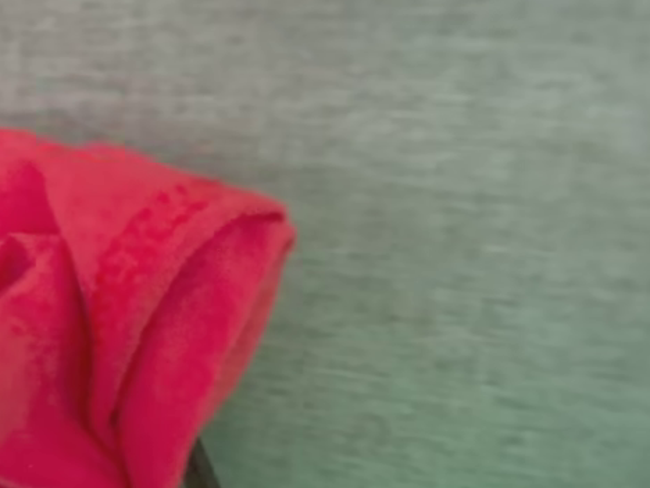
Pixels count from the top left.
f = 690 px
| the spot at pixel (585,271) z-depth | 9.1 cm. |
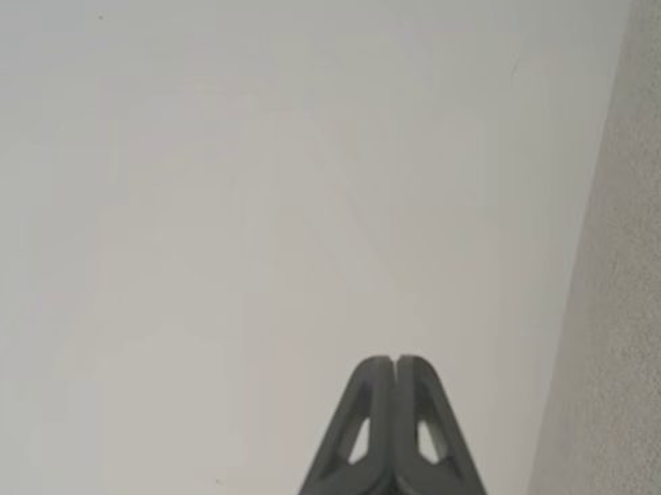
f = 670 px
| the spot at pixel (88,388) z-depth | 61.4 cm. |
